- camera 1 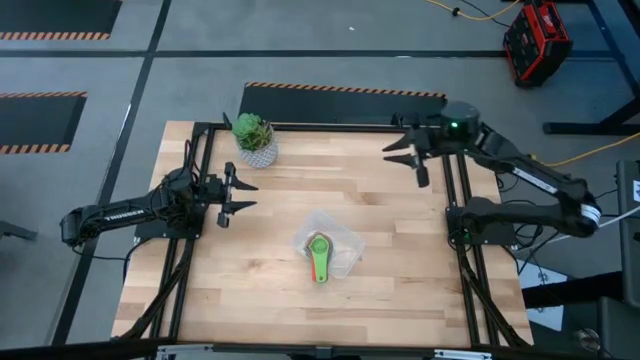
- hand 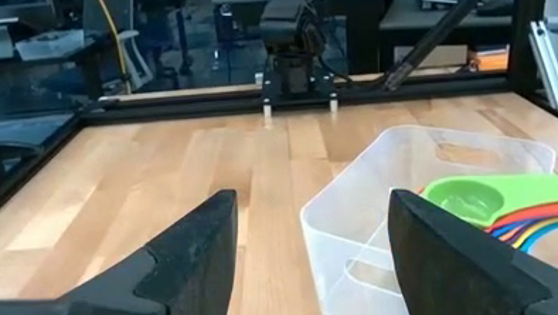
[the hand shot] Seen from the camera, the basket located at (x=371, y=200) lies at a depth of 17 inches.
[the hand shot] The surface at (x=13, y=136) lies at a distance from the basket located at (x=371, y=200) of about 137 inches.
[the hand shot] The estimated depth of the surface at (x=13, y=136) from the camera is 128 inches.
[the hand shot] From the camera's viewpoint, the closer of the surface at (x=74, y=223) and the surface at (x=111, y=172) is the surface at (x=74, y=223).
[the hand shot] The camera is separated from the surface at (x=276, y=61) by 29 inches.
